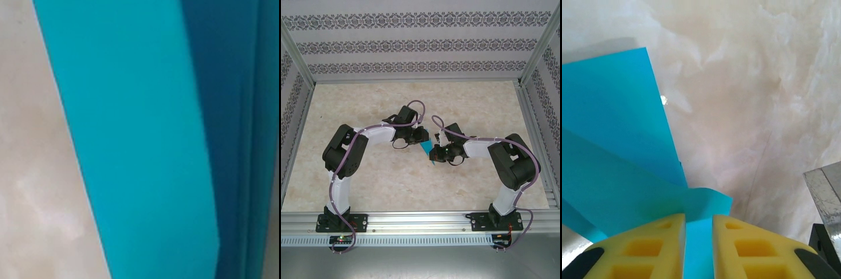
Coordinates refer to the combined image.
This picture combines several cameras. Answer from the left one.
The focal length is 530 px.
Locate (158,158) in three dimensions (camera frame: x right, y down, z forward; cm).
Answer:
(0.3, 0.3, 7.7)

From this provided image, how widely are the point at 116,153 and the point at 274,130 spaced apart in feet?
0.08

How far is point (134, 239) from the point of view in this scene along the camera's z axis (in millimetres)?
83

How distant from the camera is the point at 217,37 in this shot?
0.226 ft

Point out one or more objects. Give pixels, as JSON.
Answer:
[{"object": "paper", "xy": [140, 82]}]

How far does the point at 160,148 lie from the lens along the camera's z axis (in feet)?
0.25

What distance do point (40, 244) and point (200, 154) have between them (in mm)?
44

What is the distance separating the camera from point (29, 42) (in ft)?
0.32

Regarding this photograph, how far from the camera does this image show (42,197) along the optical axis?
100 mm

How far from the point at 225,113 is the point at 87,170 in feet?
0.09

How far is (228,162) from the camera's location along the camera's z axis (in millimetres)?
71

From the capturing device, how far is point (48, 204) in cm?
9.8

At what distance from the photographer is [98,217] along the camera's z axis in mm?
88

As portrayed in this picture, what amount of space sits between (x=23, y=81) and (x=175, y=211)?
0.134ft

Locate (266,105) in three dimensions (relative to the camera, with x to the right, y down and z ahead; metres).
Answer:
(0.016, -0.004, 0.069)
